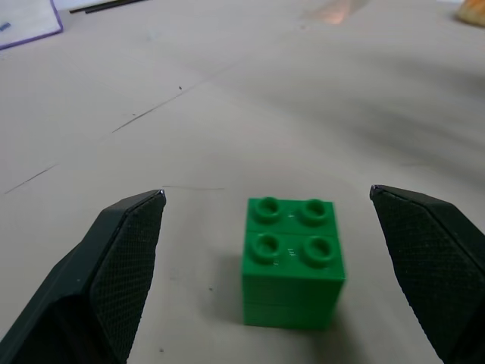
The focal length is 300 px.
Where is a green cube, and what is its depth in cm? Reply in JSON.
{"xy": [291, 262], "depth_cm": 9.3}
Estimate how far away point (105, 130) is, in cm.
22.1
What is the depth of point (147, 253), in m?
0.08
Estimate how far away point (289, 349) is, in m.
0.10
